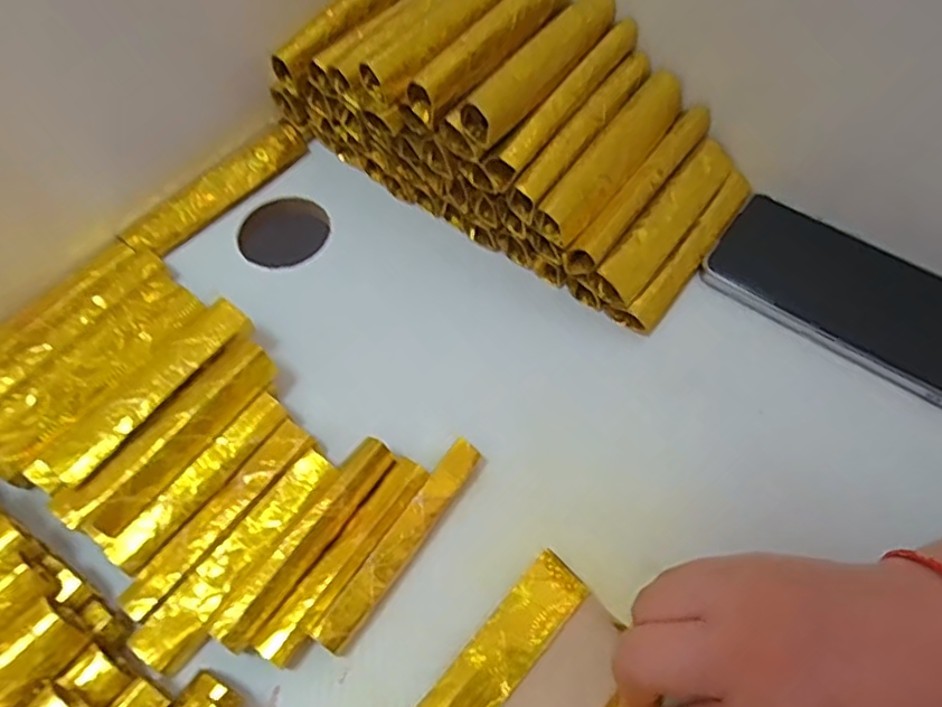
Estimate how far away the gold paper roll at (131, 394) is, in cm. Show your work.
Opposite edges: (36, 486), (239, 311)
Real size ≈ 13.6 cm
Size in pixels = √((239 - 36)² + (486 - 311)²) = 268 px
Focal length ≈ 690 px
Depth = focal length · real size / size in pixels = 690 · 13.6 / 268 = 35.0 cm
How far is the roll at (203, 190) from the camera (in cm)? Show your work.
Opposite edges: (134, 249), (299, 133)
Real size ≈ 13.2 cm
Size in pixels = √((299 - 134)² + (249 - 133)²) = 202 px
Depth = focal length · real size / size in pixels = 690 · 13.2 / 202 = 45.1 cm
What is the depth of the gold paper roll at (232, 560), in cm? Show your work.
Opposite edges: (330, 464), (144, 663)
Real size ≈ 13.0 cm
Size in pixels = √((330 - 144)² + (663 - 464)²) = 272 px
Depth = focal length · real size / size in pixels = 690 · 13.0 / 272 = 33.0 cm
